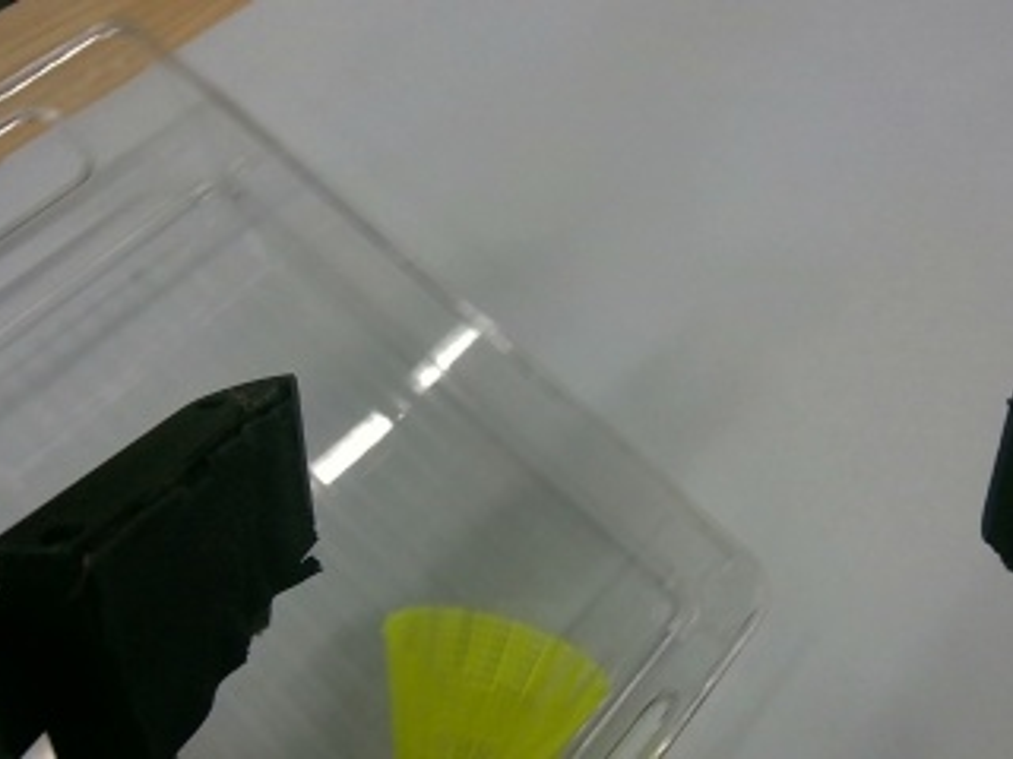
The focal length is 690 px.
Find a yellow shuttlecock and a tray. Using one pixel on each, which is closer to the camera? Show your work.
Yellow shuttlecock: pixel (501, 691), depth ≈ 21.4 cm
Tray: pixel (147, 270), depth ≈ 26.2 cm
Comparison: 21.4 < 26.2
Answer: yellow shuttlecock
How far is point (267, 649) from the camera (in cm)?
22.1
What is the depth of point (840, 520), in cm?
25.0
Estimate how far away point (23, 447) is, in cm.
23.7
